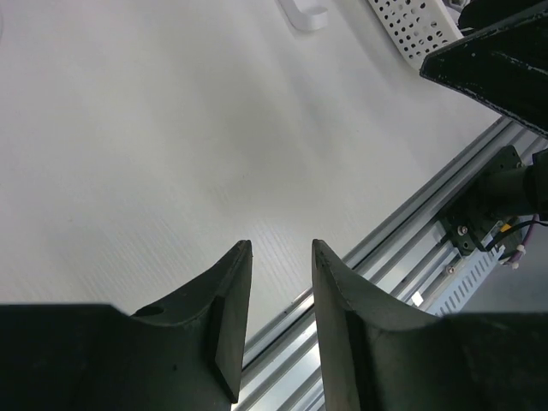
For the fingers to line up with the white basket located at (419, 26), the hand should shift 15.2 cm right.
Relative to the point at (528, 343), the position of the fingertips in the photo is higher.
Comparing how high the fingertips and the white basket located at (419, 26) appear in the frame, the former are lower.
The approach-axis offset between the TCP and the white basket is 30.7 cm.
